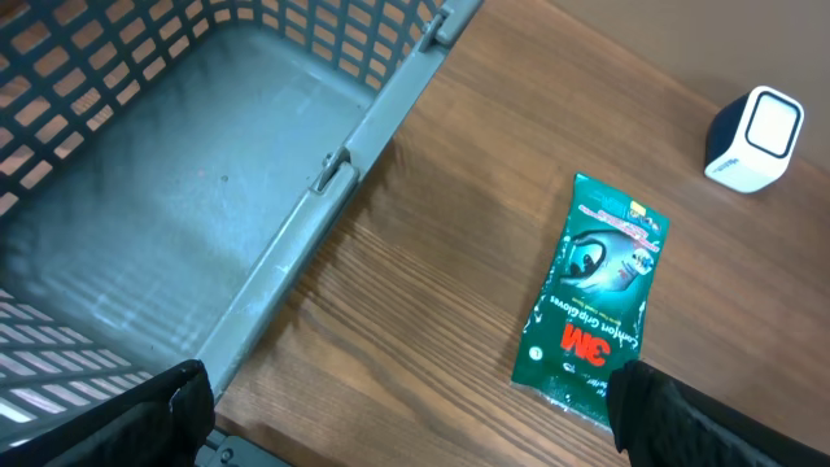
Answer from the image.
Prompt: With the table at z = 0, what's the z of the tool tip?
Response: 33.9 centimeters

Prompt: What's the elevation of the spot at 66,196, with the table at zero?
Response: 1.6 centimeters

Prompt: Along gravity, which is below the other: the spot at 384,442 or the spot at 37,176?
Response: the spot at 384,442

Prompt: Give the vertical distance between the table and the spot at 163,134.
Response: 1.6 centimeters

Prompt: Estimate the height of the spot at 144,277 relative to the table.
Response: 1.6 centimeters

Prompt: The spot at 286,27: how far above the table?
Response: 4.2 centimeters

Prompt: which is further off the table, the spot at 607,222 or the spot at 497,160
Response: the spot at 607,222

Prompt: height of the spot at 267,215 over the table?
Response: 1.7 centimeters

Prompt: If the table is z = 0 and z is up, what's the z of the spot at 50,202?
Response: 1.5 centimeters

